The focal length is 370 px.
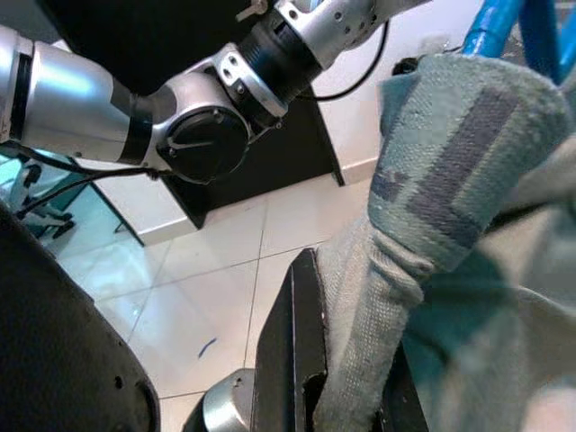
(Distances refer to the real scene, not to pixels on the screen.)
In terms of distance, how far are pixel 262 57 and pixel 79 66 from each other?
12.4 cm

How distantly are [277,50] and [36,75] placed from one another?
0.157 m

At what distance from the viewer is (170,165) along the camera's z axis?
28.4cm

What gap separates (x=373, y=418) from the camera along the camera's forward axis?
0.202 feet

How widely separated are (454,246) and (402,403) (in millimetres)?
29

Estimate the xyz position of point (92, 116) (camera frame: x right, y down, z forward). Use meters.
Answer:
(-0.130, -0.063, 0.243)

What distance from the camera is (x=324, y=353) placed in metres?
0.066

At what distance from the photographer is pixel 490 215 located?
0.063 meters

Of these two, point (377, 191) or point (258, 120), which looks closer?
point (377, 191)

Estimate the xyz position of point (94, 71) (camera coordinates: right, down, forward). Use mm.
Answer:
(-131, -95, 248)

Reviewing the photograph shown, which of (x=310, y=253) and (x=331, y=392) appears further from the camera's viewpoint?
(x=310, y=253)

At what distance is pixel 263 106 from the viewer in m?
0.282

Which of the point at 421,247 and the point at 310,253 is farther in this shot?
the point at 310,253

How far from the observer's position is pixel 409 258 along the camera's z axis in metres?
0.061

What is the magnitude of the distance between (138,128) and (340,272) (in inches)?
9.03

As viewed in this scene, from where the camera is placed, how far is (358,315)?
0.215 ft

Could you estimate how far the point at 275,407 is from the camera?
0.061 metres

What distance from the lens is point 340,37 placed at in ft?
0.880

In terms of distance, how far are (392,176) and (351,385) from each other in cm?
3.7

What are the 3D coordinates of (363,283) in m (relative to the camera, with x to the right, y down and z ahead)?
(0.014, 0.013, 0.067)

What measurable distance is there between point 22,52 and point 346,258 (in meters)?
0.253

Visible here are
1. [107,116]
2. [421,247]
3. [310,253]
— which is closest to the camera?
[421,247]

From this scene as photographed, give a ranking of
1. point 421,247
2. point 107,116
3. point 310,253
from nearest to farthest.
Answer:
1. point 421,247
2. point 310,253
3. point 107,116
